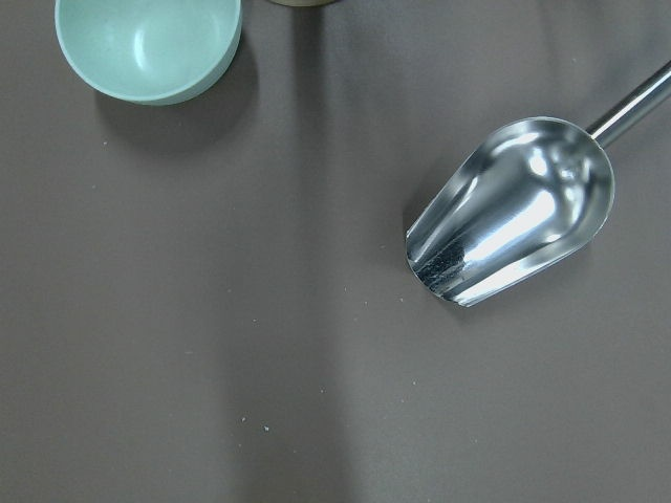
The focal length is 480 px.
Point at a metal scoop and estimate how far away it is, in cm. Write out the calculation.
Location: (515, 210)
Opposite edges: (518, 121), (582, 246)
Apparent size = sqrt((582 - 518)^2 + (246 - 121)^2) = 140 px
Actual size ≈ 9.7 cm
Distance = focal length * actual size / apparent size = 480 * 9.7 / 140 = 33.3 cm
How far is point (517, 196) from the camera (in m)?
0.345
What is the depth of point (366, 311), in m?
0.372
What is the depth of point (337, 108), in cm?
38.3
